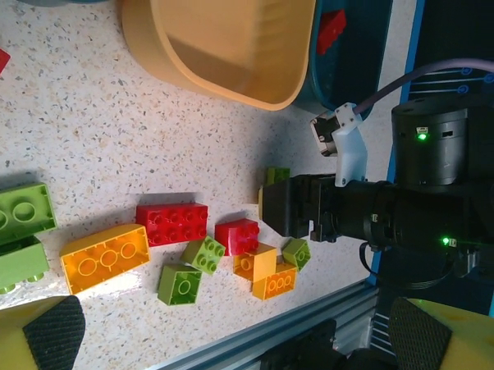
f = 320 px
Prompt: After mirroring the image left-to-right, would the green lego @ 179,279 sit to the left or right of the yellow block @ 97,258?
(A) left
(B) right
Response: (A) left

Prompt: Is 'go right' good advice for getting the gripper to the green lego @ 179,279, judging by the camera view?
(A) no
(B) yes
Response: (A) no

